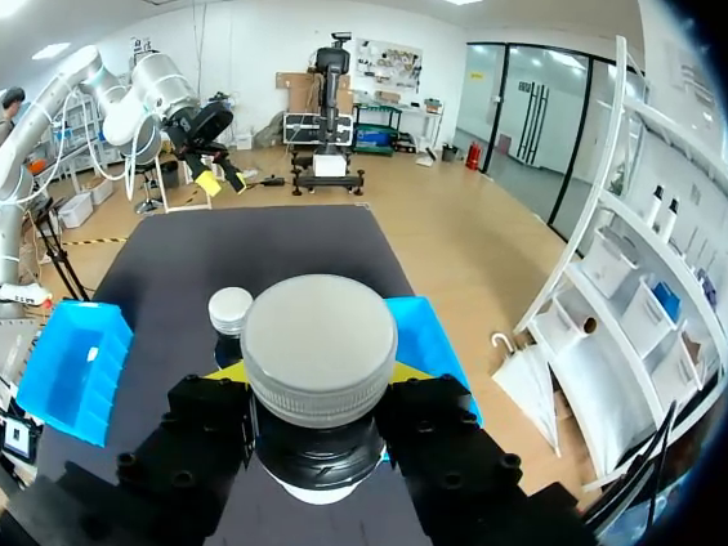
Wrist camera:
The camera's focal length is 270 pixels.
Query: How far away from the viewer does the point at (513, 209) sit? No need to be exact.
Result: 298 cm or so.
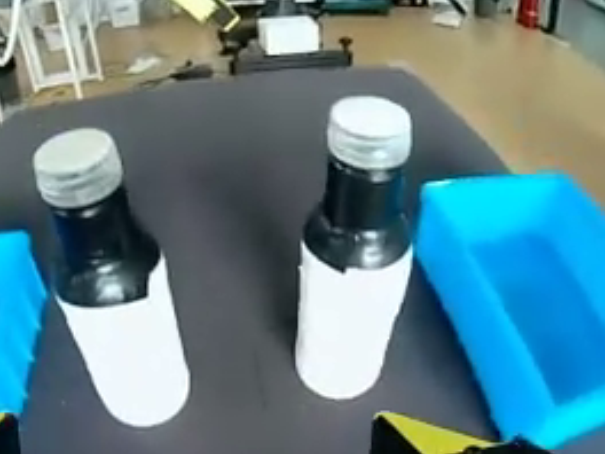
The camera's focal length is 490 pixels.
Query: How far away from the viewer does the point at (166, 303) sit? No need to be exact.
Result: 25 cm or so.
